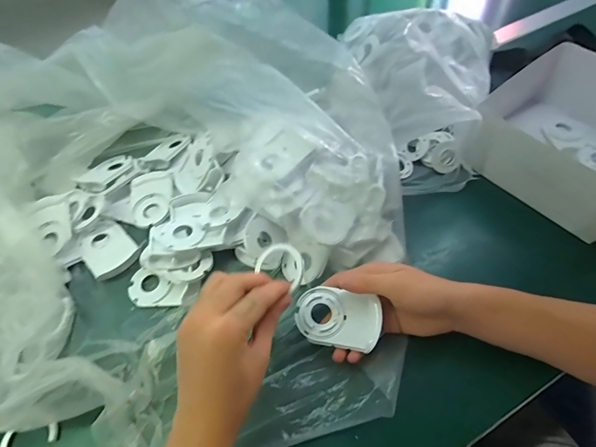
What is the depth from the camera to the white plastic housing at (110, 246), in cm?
44.0
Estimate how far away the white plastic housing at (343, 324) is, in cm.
34.3
